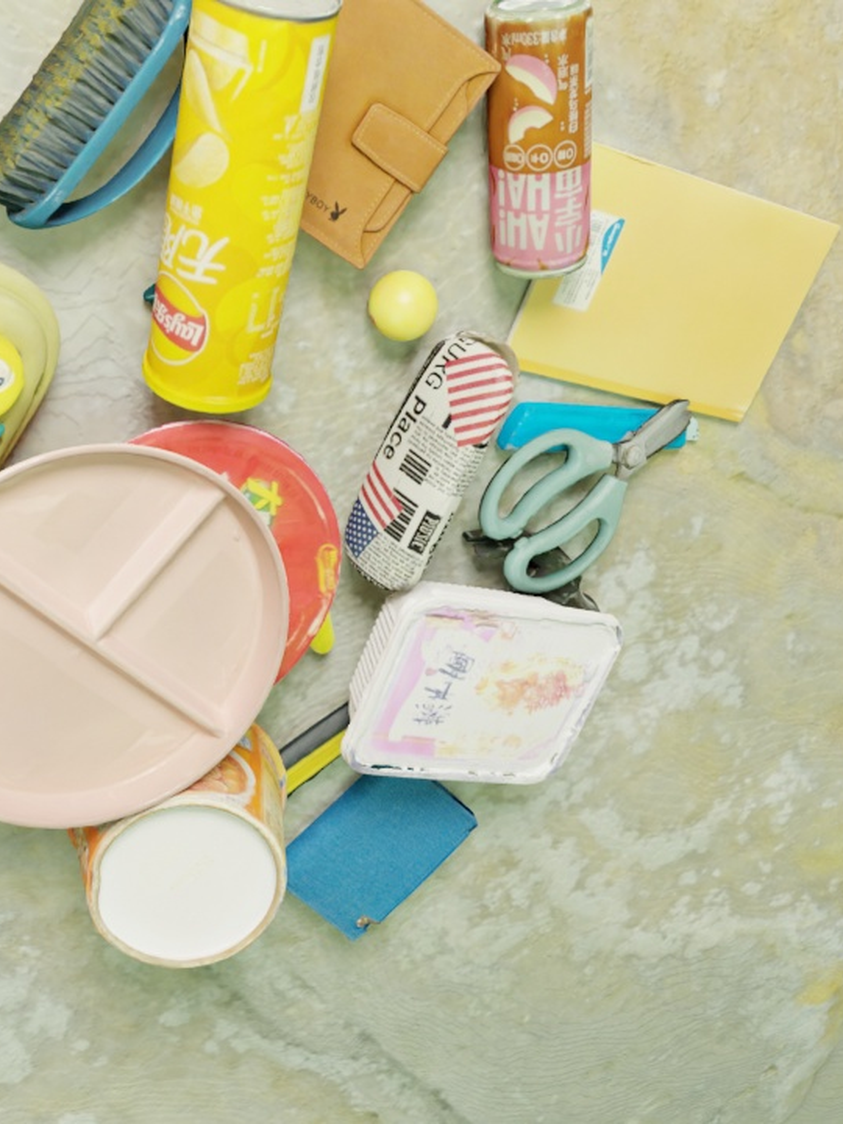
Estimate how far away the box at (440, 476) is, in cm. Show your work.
Opposite edges: (494, 340), (366, 578)
Physical span across the view ≈ 16.3 cm
Span in the image = √((494 - 366)² + (578 - 340)²) = 270 px
Focal length ≈ 1430 px
Depth = focal length × physical span / span in the image = 1430 × 16.3 / 270 = 86.3 cm
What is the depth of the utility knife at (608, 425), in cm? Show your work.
Opposite edges: (502, 426), (696, 424)
Physical span across the view ≈ 12.8 cm
Span in the image = √((696 - 502)² + (426 - 424)²) = 194 px
Depth = focal length × physical span / span in the image = 1430 × 12.8 / 194 = 94.4 cm
